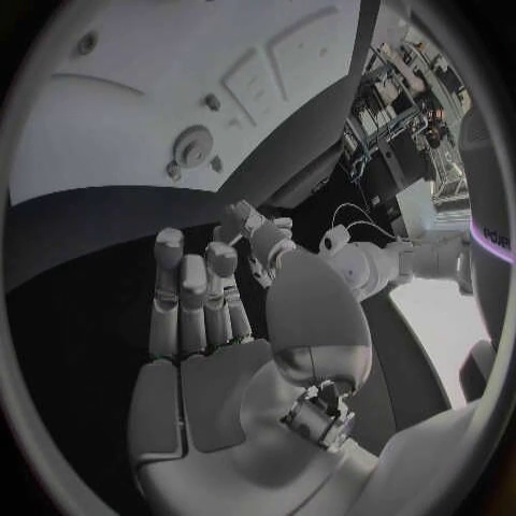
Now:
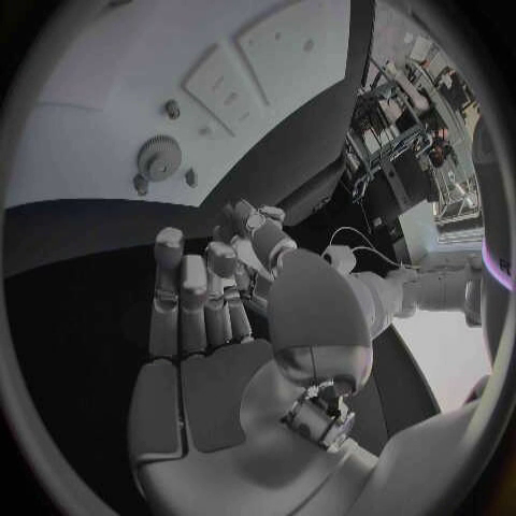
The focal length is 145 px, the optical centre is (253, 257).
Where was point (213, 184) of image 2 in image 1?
[232, 170]
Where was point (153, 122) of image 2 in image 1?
[193, 112]
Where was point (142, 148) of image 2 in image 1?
[179, 138]
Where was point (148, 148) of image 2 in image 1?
[186, 137]
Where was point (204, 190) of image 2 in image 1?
[223, 176]
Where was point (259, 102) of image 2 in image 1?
[280, 98]
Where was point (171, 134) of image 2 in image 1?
[206, 125]
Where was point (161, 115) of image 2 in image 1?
[202, 107]
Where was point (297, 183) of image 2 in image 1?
[300, 166]
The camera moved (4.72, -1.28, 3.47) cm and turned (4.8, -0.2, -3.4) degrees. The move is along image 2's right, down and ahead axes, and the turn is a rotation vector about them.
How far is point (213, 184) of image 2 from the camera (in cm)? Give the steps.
Match in image 1: (232, 170)
Lens distortion: too large to triangulate
Depth by eye ≈ 29.1 cm
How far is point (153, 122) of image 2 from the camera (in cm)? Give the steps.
Match in image 1: (193, 112)
Lens distortion: too large to triangulate
Depth by eye ≈ 11.0 cm
